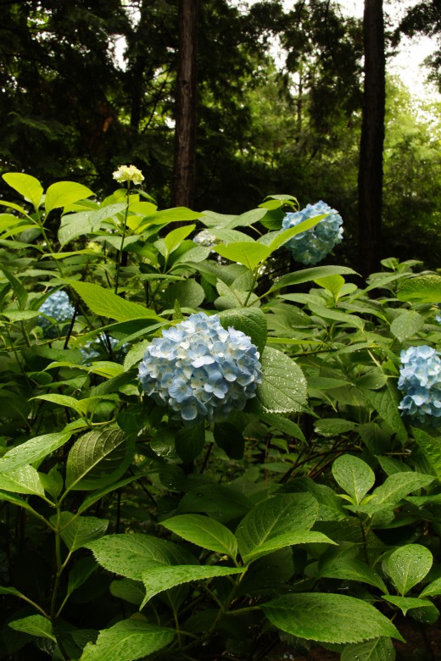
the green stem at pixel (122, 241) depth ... 141.8 centimeters
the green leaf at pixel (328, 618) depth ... 95.2 centimeters
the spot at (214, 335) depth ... 108.4 centimeters
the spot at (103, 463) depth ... 114.9 centimeters
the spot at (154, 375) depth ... 106.5 centimeters
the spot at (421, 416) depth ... 132.0 centimeters
